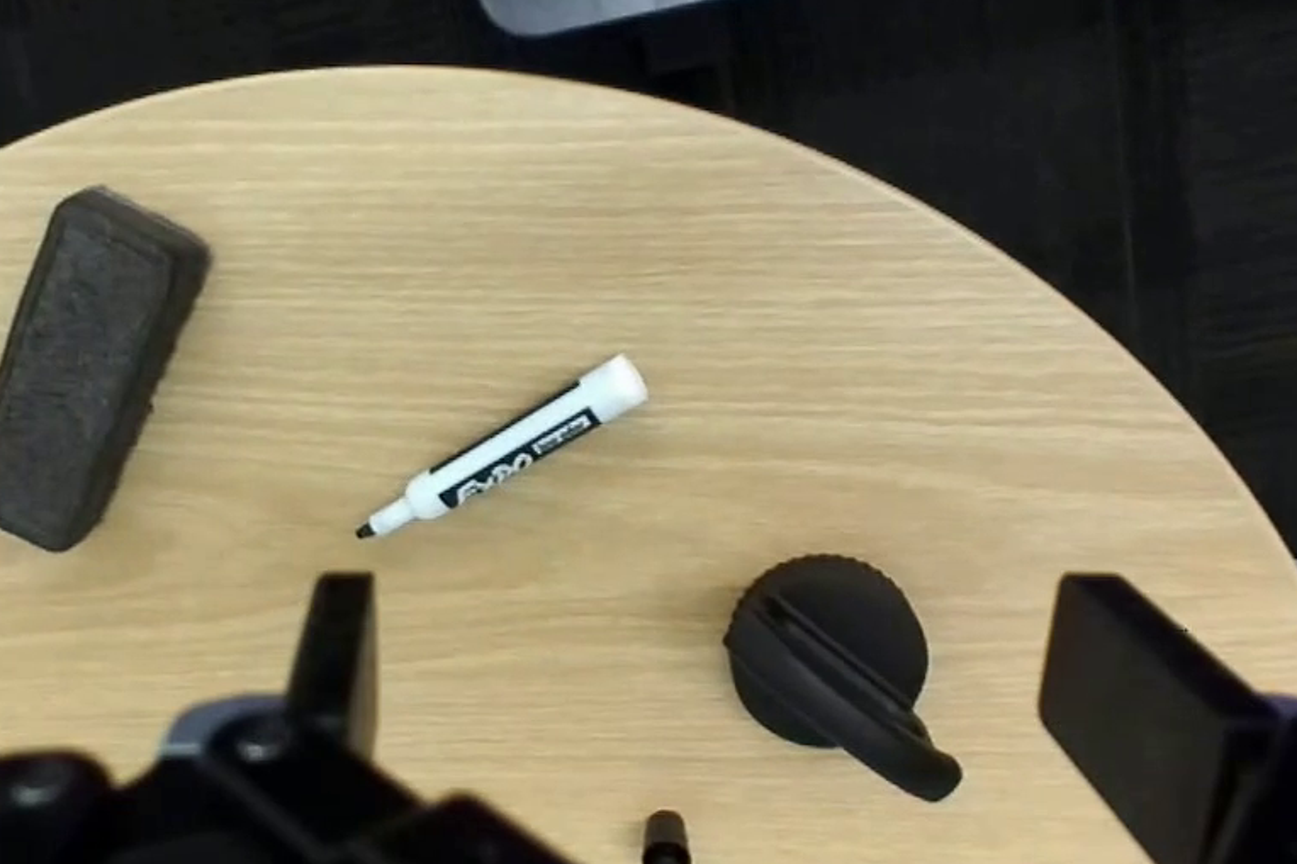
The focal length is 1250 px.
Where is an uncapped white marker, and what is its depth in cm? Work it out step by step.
Pixel: (505, 450)
Opposite edges: (359, 534), (639, 374)
Size in pixels = sqrt((639 - 359)**2 + (534 - 374)**2) = 322 px
Actual size ~ 11.7 cm
Depth = focal length * actual size / size in pixels = 1250 * 11.7 / 322 = 45.4 cm
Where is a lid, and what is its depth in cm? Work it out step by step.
Pixel: (820, 661)
Opposite edges: (747, 711), (928, 663)
Size in pixels = sqrt((928 - 747)**2 + (711 - 663)**2) = 187 px
Actual size ~ 6.4 cm
Depth = focal length * actual size / size in pixels = 1250 * 6.4 / 187 = 42.8 cm
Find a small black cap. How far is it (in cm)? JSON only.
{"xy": [668, 846], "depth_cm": 46.3}
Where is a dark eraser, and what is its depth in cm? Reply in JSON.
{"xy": [82, 372], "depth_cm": 43.0}
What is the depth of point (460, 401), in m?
0.45
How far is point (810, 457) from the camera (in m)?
0.44
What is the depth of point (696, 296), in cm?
42.4
